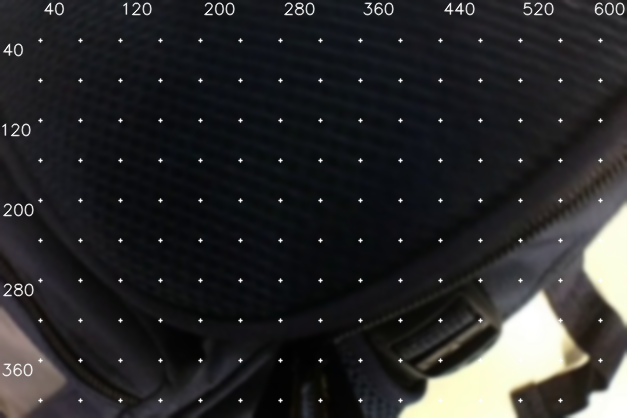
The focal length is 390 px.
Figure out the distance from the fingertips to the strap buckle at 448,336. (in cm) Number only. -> 3.7
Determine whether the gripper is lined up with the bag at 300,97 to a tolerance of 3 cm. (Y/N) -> N.
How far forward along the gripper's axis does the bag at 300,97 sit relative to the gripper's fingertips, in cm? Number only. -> 1.0
